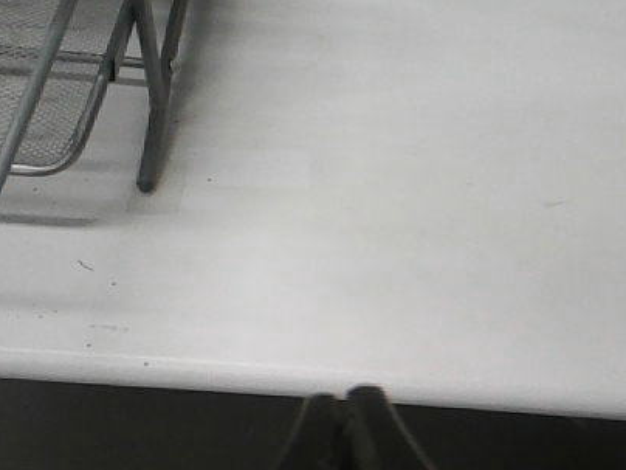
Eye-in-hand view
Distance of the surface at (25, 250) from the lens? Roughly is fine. 17 inches
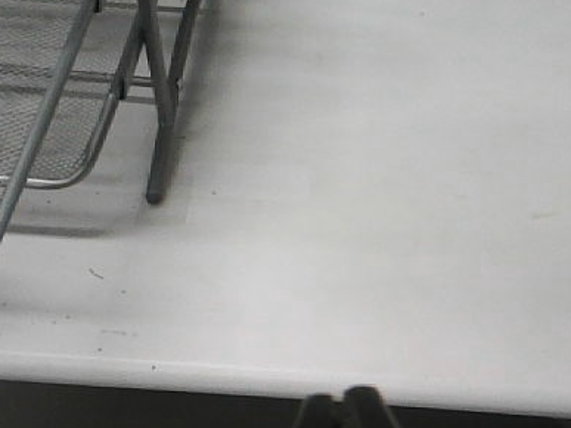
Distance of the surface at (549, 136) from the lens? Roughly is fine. 19 inches
